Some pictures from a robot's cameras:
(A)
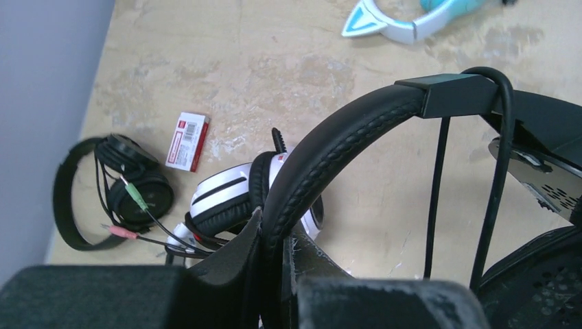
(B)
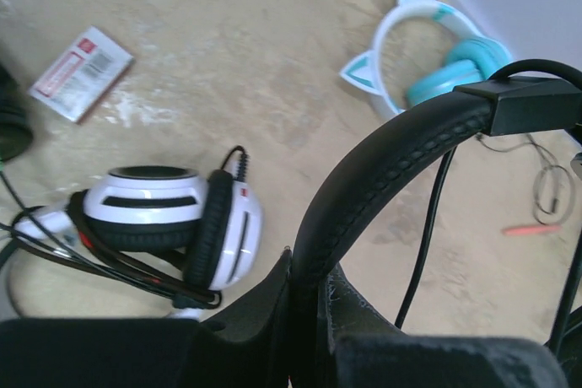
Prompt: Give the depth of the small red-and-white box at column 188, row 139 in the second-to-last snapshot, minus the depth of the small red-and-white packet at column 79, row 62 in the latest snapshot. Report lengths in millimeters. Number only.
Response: 86

